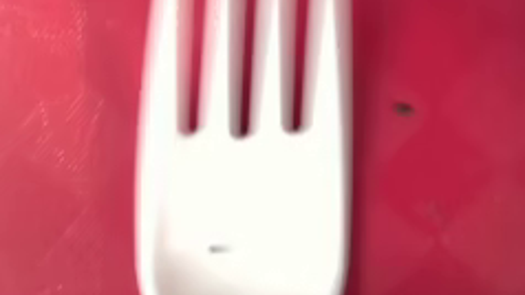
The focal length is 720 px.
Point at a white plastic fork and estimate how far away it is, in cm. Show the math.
Position in the image: (243, 192)
Opposite edges: (137, 244), (347, 244)
Size in the image = 347 - 137 = 210 px
Actual size: about 2.5 cm
Distance = focal length * actual size / size in the image = 720 * 2.5 / 210 = 8.6 cm
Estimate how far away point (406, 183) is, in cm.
9.2
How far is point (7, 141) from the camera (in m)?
0.090
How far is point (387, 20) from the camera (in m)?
0.087
